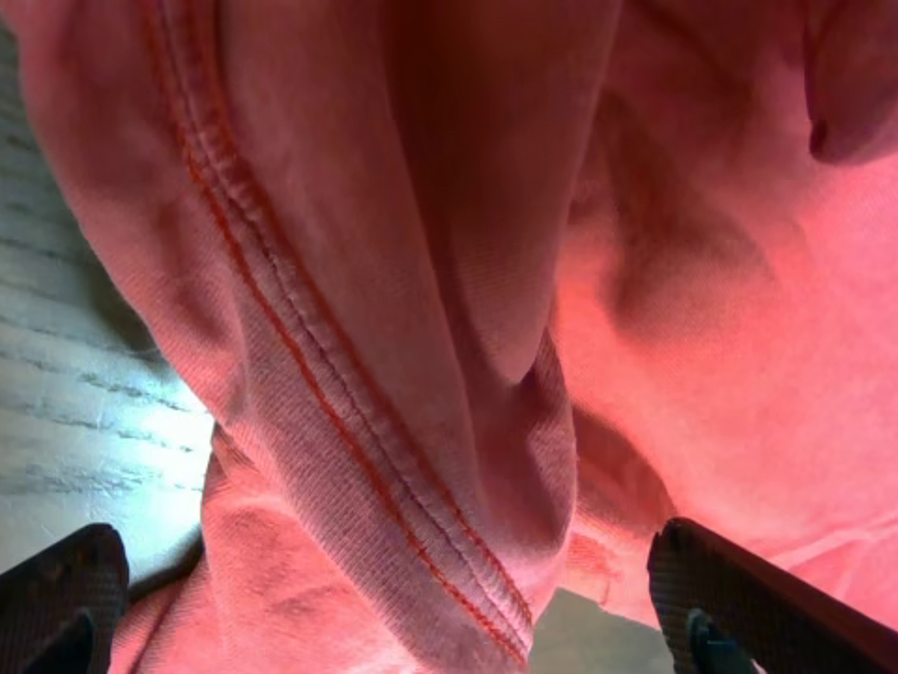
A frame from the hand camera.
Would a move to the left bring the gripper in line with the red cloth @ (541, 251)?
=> No
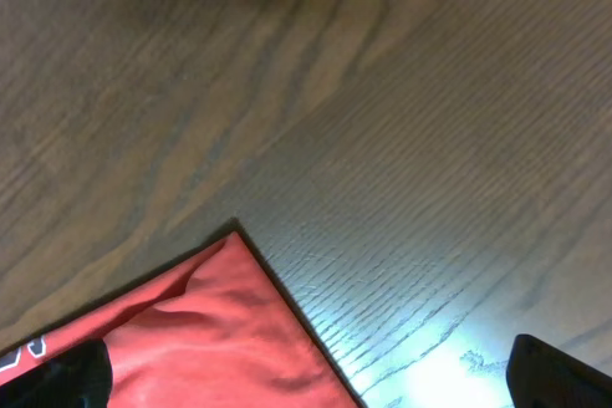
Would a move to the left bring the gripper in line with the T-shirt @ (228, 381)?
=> Yes
